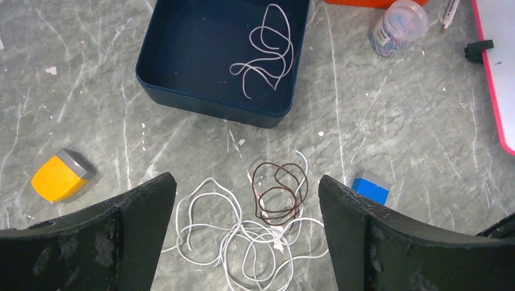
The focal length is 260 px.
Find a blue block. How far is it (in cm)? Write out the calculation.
Location: (372, 187)
Endpoints: (354, 178), (387, 195)
Apparent size = √((387 − 354)² + (195 − 178)²) = 37 px
Actual size ≈ 4.7 cm
Depth = focal length × actual size ÷ apparent size = 260 × 4.7 ÷ 37 = 33.0 cm
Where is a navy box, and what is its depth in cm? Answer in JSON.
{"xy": [195, 42], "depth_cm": 36.5}
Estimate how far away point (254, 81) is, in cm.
36.5
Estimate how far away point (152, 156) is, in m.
0.331
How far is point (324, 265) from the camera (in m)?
0.338
